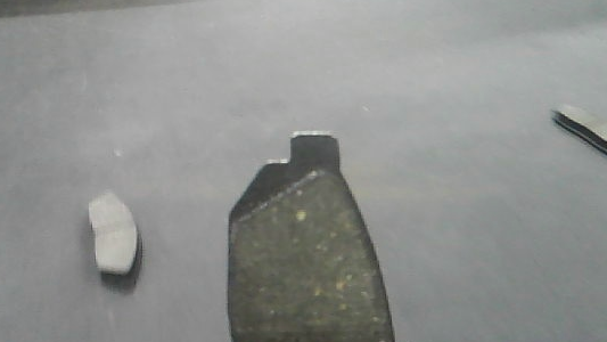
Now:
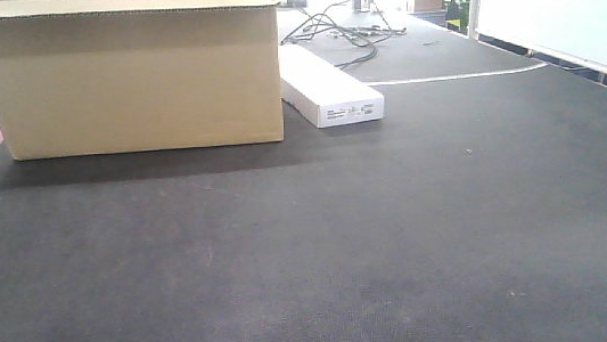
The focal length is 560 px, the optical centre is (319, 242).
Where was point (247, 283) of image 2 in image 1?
[121, 105]
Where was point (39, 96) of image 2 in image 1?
out of view
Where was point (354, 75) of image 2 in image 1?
out of view
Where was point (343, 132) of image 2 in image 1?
out of view
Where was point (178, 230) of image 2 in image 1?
[51, 62]
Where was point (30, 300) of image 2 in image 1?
out of view
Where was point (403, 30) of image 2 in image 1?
out of view
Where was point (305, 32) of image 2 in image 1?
out of view
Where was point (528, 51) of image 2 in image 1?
out of view
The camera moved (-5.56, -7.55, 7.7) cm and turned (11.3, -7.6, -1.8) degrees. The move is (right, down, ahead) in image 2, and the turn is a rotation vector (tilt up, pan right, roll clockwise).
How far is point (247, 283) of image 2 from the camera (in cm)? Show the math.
In image 1: (121, 105)
Lens distortion: small
Corrected for the turn = (121, 105) rotated by (-11.3, 7.6, 1.8) degrees = (208, 216)
Disparity in y = 216 - 283 = -67 px
Pixels from centre = 216 - 242 = -26 px
Depth = (focal length · move down - pixels from centre · move ahead) / disparity = (560 · (-7.55) - (-26) · 7.7) / (-67) = (-4228 - (-200.2)) / (-67) = -4027.8 / (-67) = 60.1 cm
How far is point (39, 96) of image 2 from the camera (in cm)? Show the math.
In image 1: out of view, so can't triangulate
Depth by eye ≈ 89.5 cm
